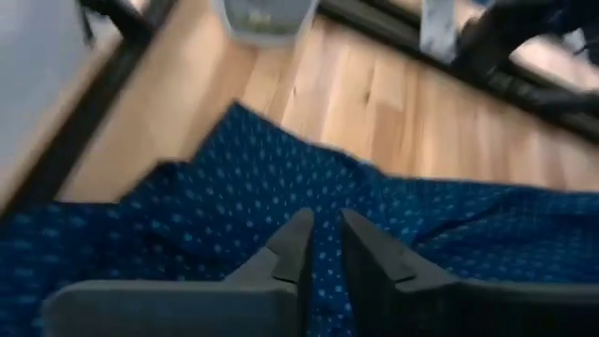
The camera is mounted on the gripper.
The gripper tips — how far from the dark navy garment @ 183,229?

15.6 centimeters

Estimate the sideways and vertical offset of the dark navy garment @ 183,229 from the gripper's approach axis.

left 9.9 centimeters, down 6.4 centimeters

